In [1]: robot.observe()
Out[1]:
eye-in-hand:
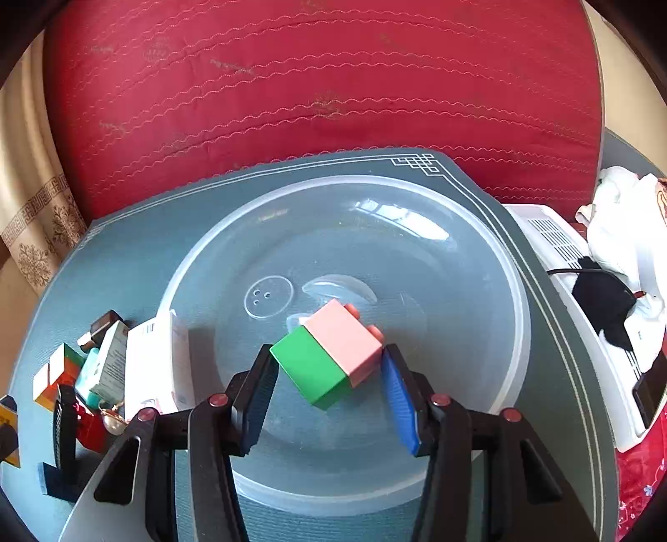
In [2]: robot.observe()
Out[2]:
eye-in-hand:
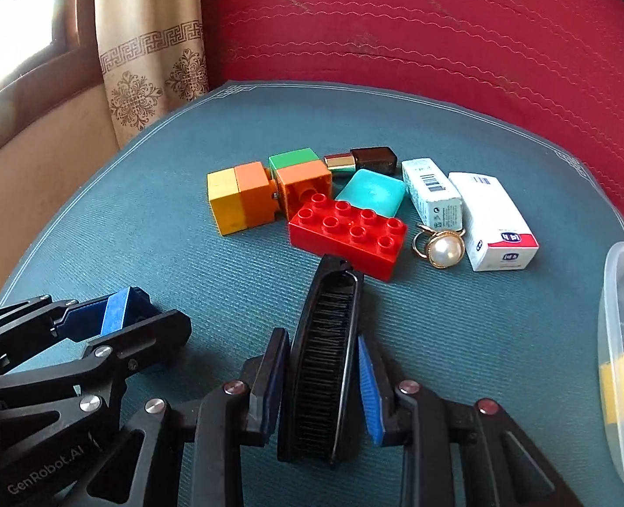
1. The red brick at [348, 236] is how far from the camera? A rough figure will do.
16cm
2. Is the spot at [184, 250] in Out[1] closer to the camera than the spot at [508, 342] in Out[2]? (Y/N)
N
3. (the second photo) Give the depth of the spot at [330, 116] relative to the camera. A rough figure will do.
33cm
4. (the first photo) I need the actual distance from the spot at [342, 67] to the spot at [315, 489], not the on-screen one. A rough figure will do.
59cm
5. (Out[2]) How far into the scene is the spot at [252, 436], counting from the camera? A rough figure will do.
7cm
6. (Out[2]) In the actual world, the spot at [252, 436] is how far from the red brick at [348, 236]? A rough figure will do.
12cm
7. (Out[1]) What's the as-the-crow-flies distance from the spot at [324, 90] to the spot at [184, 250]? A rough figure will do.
40cm
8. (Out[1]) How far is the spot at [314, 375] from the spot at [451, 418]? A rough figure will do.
6cm
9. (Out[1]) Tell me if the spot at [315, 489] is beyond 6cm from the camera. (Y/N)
Y
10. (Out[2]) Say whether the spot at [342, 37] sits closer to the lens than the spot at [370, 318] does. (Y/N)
N
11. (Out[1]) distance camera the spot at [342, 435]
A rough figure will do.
14cm
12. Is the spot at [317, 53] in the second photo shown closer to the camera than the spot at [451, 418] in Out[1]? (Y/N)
N
